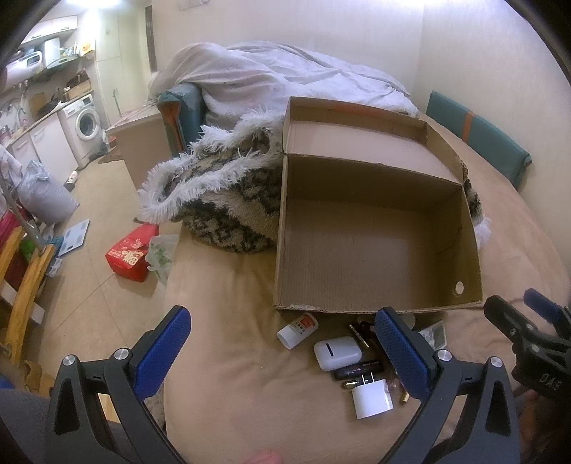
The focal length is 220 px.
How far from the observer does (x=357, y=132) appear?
351mm

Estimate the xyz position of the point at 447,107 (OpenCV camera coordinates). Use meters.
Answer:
(1.184, -0.972, 1.023)

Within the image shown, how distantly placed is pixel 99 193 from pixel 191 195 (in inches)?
66.52

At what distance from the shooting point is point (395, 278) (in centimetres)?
29.2

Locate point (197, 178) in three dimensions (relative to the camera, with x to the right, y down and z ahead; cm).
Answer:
(-14.3, -10.6, 33.6)

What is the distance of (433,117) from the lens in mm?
1190

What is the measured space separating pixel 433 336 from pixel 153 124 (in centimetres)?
93.8

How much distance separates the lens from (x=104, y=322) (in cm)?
66.7

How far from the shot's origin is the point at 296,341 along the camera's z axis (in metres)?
0.25

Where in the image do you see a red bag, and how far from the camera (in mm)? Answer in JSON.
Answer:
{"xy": [128, 258], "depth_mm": 752}

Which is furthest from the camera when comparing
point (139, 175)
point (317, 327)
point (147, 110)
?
point (139, 175)

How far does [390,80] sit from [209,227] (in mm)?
1708

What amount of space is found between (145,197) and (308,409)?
0.45 m

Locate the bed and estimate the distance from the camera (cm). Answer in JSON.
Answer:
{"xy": [228, 385], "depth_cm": 21.1}

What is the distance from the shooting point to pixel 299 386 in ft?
0.70

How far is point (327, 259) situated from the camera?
0.30 m

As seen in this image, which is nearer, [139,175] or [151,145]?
[151,145]

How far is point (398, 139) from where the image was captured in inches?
13.78

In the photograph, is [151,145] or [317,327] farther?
[151,145]
